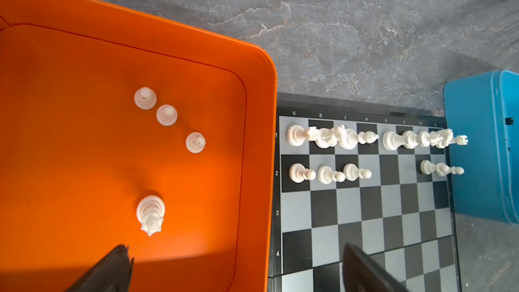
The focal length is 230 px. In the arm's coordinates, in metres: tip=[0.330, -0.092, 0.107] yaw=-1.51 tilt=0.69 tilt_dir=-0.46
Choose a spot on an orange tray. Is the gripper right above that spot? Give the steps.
Orange tray: at (90, 19)
Spot straight below the gripper: (188, 208)
Error right in the picture ≈ -0.070 m
Error up in the picture ≈ 0.117 m
Picture right, in the arm's axes = (cos(yaw), sin(yaw)) = (cos(-1.51), sin(-1.51)) = (0.061, -0.998)
Picture up, in the arm's axes = (-sin(yaw), cos(yaw)) = (0.998, 0.061)
Move = error right × picture right + error up × picture up = -0.070 × (0.061, -0.998) + 0.117 × (0.998, 0.061) = (0.112, 0.077) m
Target = tip + move = (0.330, -0.092) + (0.112, 0.077) = (0.442, -0.015) m
Length of the move = √(0.112² + 0.077²) = 0.136 m
Lined up (within 0.02 m)? 0.136 ≥ 0.02, so no
